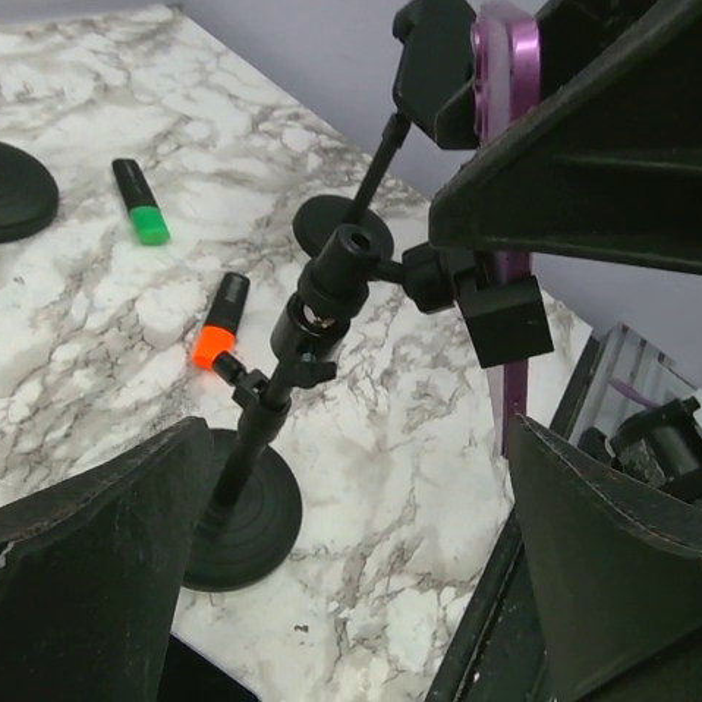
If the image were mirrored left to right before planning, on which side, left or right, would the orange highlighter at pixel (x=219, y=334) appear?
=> right
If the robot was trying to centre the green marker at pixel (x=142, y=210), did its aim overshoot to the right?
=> yes
